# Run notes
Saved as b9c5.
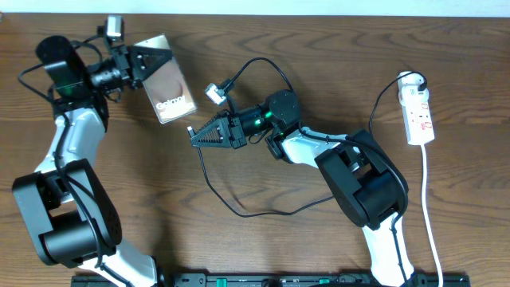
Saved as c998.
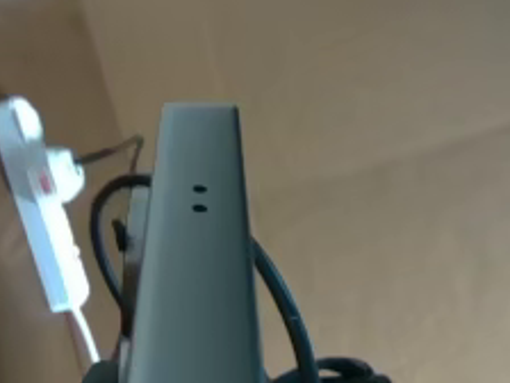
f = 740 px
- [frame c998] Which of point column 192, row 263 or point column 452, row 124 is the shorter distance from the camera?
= point column 192, row 263
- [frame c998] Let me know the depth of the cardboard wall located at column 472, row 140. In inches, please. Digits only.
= 41.2
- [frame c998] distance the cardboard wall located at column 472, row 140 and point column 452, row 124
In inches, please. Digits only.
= 1.4
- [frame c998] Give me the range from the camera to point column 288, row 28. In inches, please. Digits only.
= 41.8
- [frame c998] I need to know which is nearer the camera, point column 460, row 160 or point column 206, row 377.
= point column 206, row 377
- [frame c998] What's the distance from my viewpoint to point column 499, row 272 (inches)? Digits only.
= 41.9
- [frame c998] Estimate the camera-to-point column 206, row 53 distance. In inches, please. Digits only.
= 42.7
